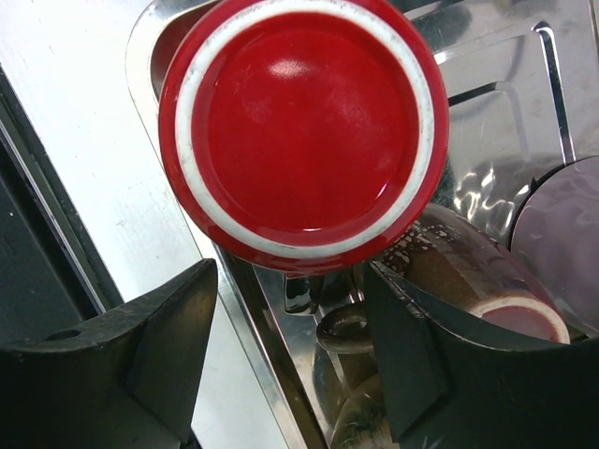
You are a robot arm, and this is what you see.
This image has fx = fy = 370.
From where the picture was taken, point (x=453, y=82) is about 17.7cm away.
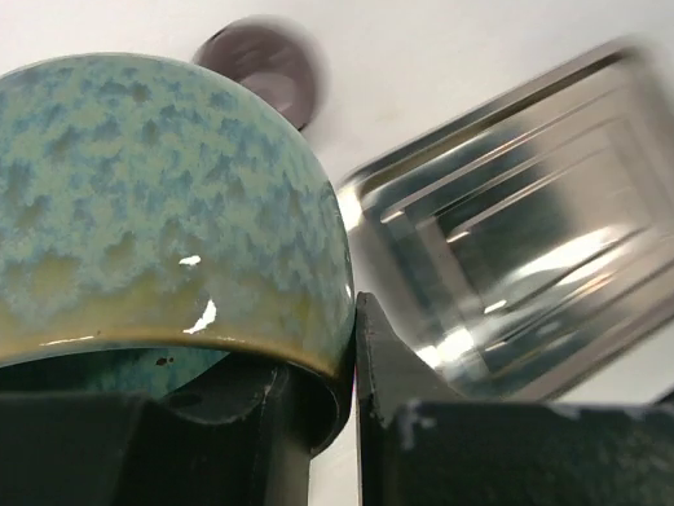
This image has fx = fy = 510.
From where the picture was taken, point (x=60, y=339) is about 7.1cm away.
